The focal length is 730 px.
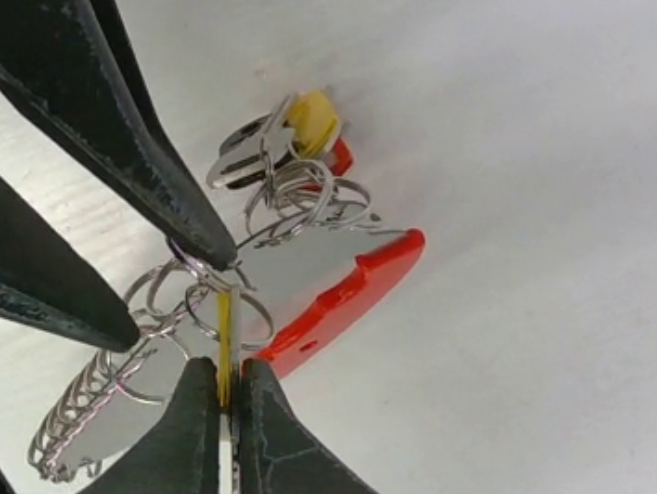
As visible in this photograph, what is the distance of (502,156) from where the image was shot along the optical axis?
249 mm

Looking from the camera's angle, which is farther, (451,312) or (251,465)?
(451,312)

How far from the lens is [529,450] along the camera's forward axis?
11.50 inches

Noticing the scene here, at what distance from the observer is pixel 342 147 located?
23.3 centimetres

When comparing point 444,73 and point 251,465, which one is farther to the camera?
point 444,73

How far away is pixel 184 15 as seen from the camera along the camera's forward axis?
0.727 feet

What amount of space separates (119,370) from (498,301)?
0.447 feet

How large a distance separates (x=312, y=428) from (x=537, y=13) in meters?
0.163

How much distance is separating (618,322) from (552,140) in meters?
0.075

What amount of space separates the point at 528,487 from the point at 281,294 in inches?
6.12

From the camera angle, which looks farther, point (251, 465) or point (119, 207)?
point (119, 207)

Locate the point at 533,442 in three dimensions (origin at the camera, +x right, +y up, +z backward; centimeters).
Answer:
(8.0, -7.7, -29.1)

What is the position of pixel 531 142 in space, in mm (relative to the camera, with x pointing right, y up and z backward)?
(66, 34, -249)

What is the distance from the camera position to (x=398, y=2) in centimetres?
22.9

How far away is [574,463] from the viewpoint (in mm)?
297

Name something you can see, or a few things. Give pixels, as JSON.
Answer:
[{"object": "curved red strap", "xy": [346, 298]}]

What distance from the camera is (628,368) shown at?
284 mm

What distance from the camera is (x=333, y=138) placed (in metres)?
0.222
